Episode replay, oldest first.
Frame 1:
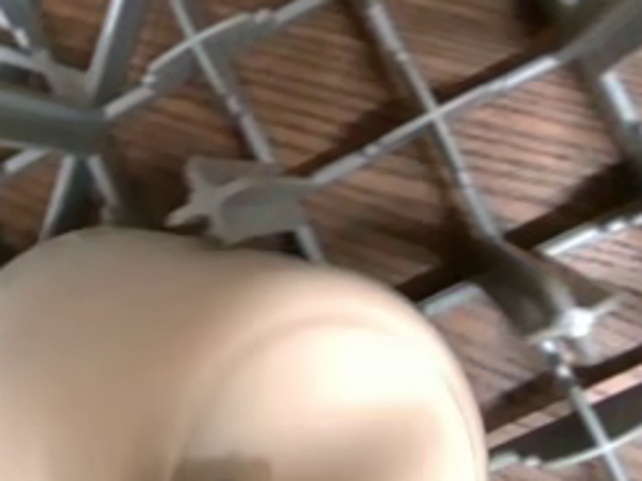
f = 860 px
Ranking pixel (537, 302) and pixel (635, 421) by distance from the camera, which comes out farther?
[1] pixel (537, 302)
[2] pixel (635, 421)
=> 2
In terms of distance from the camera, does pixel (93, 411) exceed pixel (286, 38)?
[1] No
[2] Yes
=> 1
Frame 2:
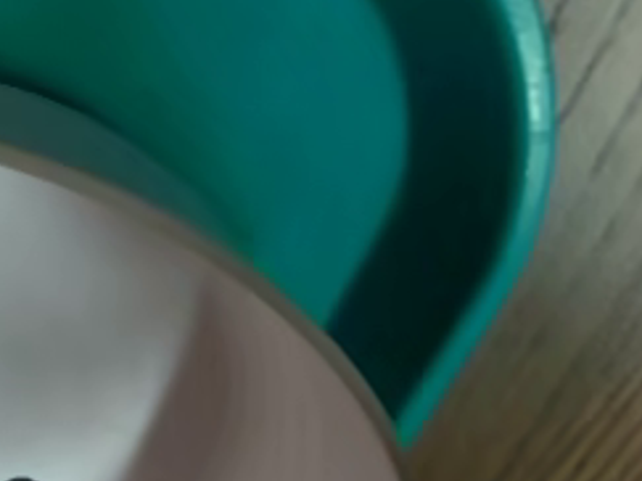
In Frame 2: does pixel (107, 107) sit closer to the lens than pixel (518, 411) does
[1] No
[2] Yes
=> 2
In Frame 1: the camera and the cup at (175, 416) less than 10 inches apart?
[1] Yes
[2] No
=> 1
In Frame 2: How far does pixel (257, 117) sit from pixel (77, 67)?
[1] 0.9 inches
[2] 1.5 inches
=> 1
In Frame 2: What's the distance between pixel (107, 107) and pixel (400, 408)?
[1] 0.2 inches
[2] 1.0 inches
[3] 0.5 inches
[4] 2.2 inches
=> 4
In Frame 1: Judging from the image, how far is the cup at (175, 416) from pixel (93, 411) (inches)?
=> 0.6 inches
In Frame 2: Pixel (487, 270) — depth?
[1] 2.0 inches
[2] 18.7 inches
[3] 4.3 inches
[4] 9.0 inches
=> 3
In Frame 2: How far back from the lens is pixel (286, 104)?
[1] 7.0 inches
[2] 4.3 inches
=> 2
